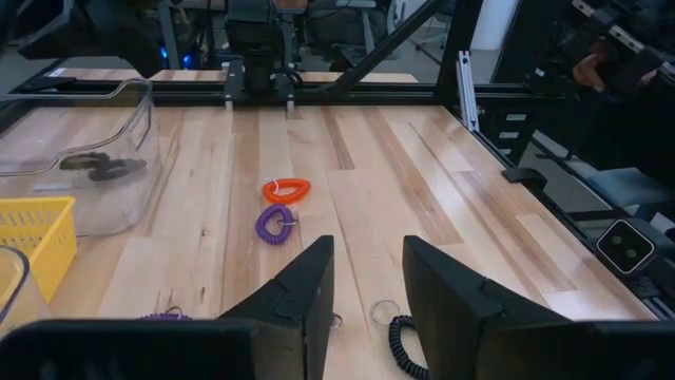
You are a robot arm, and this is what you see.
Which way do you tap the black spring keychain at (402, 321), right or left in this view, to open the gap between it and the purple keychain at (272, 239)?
right
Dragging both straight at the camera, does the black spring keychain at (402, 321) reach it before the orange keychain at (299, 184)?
yes
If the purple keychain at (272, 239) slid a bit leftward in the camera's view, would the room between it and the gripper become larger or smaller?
larger
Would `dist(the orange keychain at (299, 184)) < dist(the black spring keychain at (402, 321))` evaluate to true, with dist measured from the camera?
no
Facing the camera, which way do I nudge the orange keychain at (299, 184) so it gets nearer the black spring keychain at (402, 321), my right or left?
left
